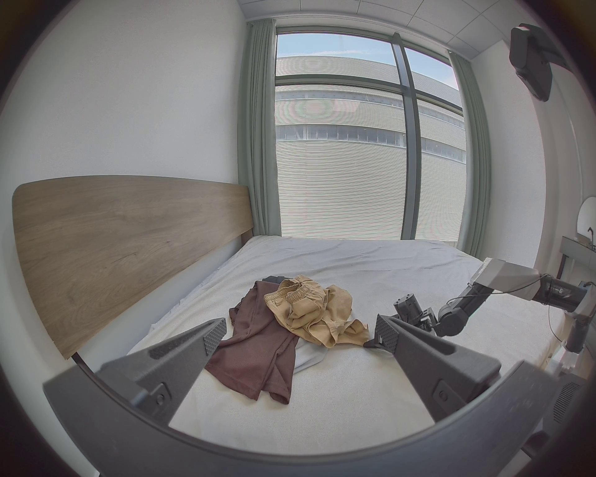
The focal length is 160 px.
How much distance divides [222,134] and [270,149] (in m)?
0.424

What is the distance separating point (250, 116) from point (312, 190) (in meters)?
0.906

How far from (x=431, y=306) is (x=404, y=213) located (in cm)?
132.3

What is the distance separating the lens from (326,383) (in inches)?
11.26

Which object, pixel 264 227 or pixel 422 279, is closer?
pixel 422 279

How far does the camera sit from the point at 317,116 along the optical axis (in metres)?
1.332

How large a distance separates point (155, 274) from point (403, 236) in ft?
6.542

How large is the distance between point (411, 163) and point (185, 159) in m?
1.892

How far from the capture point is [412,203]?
141.9 cm

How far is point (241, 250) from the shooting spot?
112.1 centimetres

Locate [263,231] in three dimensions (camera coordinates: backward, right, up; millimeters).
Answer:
(-1507, -328, 69)

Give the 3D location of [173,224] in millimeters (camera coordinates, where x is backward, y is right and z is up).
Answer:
(-559, -509, 59)

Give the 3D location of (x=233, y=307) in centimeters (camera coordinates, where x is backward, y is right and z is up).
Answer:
(-51.2, -22.6, -24.0)

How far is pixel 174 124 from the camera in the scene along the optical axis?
0.534 metres

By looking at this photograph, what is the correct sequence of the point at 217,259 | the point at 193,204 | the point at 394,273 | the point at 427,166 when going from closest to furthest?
the point at 193,204
the point at 394,273
the point at 217,259
the point at 427,166

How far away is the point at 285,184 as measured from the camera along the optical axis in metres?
1.506

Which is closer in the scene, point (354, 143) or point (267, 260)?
point (267, 260)

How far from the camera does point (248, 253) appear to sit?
41.60 inches

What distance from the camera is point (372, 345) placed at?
36.5 centimetres

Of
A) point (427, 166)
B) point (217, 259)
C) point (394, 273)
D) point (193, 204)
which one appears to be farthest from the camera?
point (427, 166)

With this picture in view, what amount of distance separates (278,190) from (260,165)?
27.1 cm

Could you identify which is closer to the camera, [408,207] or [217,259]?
[217,259]

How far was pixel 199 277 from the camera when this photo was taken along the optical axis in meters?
0.740
